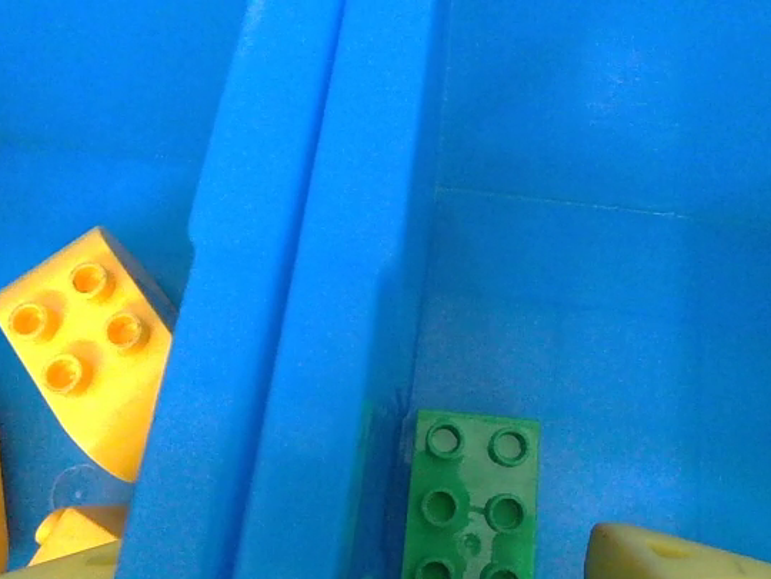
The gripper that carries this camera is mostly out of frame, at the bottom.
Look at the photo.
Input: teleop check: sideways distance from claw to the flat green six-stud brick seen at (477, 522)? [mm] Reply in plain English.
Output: To be in line with the flat green six-stud brick seen at (477, 522), the fingertips should slide 15 mm right.
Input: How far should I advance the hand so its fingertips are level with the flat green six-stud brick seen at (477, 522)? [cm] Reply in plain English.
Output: The axial distance from the jaws to the flat green six-stud brick seen at (477, 522) is 0.6 cm.
